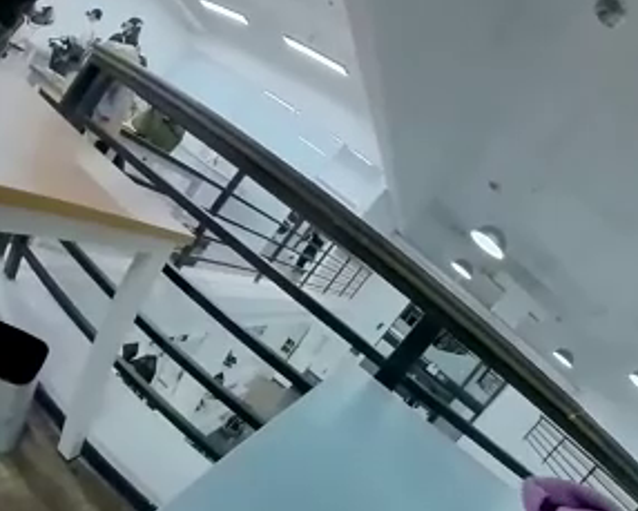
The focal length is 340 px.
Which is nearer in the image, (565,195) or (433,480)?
(433,480)

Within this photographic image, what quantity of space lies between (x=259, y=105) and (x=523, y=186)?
4.369 meters

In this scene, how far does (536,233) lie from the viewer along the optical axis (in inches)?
171.80

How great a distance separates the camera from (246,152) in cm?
94.8

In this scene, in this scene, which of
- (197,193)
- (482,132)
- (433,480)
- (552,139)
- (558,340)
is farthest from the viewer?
(558,340)

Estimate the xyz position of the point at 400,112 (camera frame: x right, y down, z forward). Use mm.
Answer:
(723, -1420, 3330)

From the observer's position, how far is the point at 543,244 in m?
4.393

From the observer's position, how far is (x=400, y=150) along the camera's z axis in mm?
4068

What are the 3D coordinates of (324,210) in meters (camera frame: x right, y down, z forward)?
(0.012, -0.107, 0.856)

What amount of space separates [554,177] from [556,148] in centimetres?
42.5

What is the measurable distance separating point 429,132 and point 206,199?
2.586m

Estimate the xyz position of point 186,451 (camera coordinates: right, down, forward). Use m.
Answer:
(-0.511, 0.651, 1.078)

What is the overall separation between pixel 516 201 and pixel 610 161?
64.81 inches

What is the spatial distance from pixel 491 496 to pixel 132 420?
1.165m

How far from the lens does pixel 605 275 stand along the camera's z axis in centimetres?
361.1

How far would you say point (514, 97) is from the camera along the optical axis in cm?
315.7

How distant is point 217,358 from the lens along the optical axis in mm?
4096

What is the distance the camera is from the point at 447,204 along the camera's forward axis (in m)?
5.623

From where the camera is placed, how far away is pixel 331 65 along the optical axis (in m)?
4.887

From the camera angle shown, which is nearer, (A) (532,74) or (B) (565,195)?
(A) (532,74)

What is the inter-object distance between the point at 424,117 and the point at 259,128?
3.217 m

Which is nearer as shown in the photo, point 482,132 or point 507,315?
point 482,132

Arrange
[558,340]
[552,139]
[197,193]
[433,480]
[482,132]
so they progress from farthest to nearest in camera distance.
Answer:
[558,340], [482,132], [552,139], [197,193], [433,480]
